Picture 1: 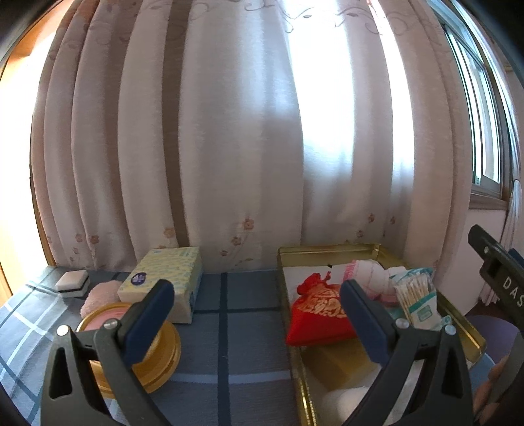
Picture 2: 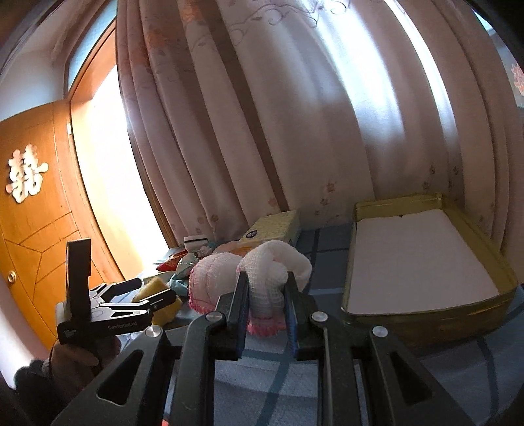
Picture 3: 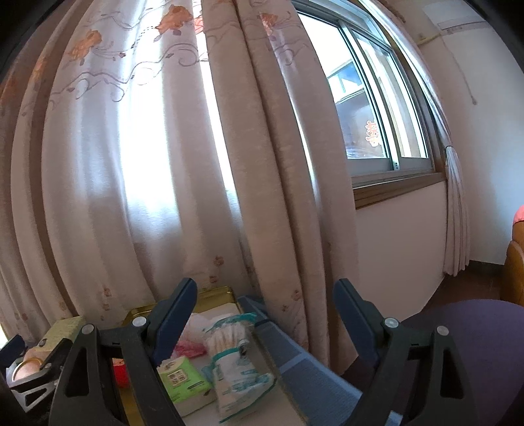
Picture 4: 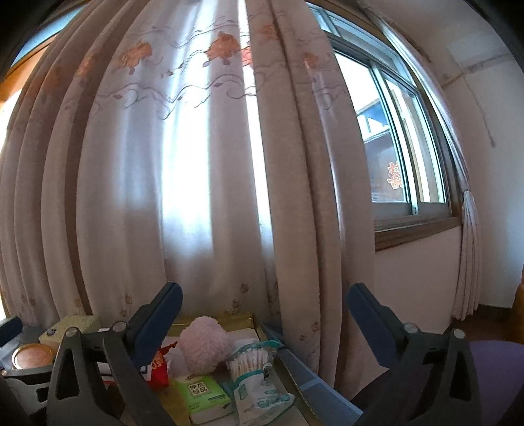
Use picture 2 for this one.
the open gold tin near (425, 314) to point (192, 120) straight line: 520 millimeters
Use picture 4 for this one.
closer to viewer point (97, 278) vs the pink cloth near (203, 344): The pink cloth near (203, 344)
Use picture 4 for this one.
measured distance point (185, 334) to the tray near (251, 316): 153 millimeters
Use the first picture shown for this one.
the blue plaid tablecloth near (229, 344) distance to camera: 194 millimeters
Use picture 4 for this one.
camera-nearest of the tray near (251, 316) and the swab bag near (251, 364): The swab bag
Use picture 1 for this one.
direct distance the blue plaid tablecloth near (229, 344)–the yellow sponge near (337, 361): 122 millimeters
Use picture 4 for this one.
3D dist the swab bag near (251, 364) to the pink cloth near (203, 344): 62 millimeters
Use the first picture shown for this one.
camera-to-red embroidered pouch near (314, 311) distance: 137 millimeters
